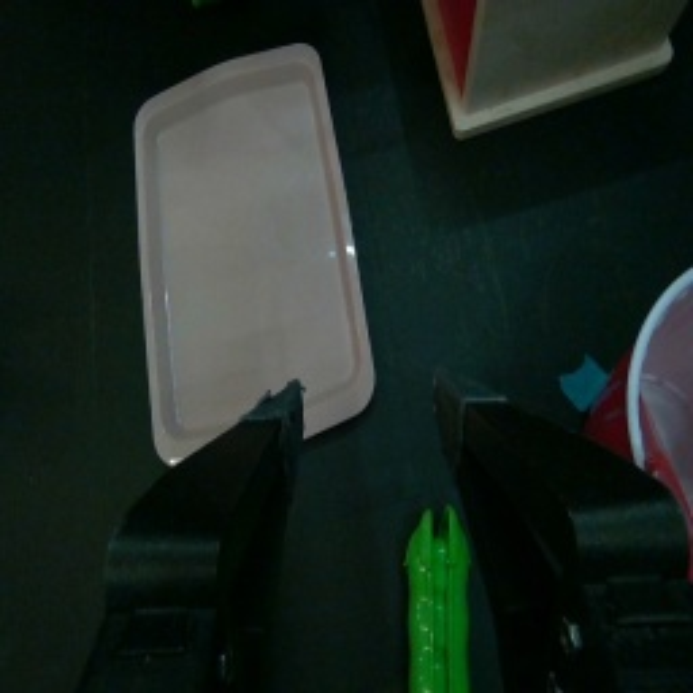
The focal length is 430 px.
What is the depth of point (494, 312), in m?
0.26
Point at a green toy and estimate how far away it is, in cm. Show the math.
Pixel: (426, 591)
Opposite edges: (410, 599), (466, 599)
Size in the image = 466 - 410 = 56 px
Real size ≈ 2.8 cm
Depth = focal length × real size / size in the image = 430 × 2.8 / 56 = 21.5 cm
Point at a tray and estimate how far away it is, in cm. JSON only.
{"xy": [244, 244], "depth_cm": 28.6}
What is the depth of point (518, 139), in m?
0.28
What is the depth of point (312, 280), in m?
0.28
